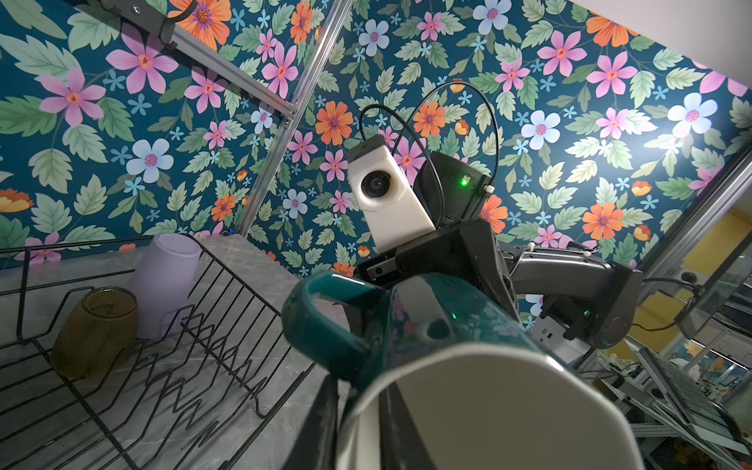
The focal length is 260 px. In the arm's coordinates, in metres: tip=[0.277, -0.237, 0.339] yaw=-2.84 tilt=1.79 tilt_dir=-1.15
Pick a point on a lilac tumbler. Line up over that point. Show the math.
Lilac tumbler: at (165, 280)
Going straight down, the gripper lands at: (358, 389)
Gap right in the picture ≈ -0.206 m
Gap up in the picture ≈ 0.267 m
Picture right, in the arm's axes = (cos(yaw), sin(yaw)) = (cos(-2.84), sin(-2.84)) = (-0.955, -0.297)
Picture up, in the arm's axes = (-sin(yaw), cos(yaw)) = (0.297, -0.955)
Move = gap right × picture right + gap up × picture up = -0.206 × (-0.955, -0.297) + 0.267 × (0.297, -0.955) = (0.276, -0.194) m
Target = tip + move = (0.277, -0.237) + (0.276, -0.194) = (0.553, -0.431) m
Length of the move = √(0.276² + (-0.194)²) = 0.337 m
Already lined up (within 0.02 m)? 0.337 ≥ 0.02, so no
